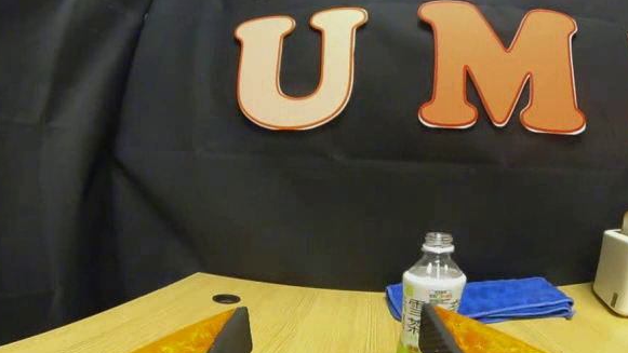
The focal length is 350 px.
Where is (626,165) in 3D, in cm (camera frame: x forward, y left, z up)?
(53.7, -69.5, 2.0)

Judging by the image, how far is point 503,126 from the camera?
621mm

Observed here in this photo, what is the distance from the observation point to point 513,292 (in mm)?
559

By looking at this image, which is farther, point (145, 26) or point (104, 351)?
point (145, 26)

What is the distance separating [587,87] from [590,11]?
257 mm

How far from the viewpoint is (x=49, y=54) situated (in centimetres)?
59.2

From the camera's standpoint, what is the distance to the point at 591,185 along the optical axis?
0.566 meters

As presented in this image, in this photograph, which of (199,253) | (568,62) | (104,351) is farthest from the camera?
(199,253)

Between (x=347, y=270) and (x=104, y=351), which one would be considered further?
(x=347, y=270)

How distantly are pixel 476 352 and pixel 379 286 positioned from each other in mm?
641

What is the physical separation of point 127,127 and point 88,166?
7.26 inches

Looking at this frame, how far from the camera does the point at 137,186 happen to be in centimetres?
85.1

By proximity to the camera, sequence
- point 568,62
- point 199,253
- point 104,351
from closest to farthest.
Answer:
point 104,351
point 568,62
point 199,253

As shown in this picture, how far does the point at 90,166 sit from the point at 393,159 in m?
0.742

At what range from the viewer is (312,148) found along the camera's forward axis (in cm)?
72.7

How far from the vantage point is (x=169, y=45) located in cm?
85.5

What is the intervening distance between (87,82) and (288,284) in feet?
2.497

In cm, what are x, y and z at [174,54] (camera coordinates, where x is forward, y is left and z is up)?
(84.8, 39.1, 37.9)

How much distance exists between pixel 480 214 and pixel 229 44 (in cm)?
74.0

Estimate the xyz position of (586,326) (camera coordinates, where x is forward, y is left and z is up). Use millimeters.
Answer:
(389, -447, -293)

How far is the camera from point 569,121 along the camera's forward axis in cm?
57.5

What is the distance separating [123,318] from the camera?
50.6 centimetres

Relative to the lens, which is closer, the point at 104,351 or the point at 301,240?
the point at 104,351
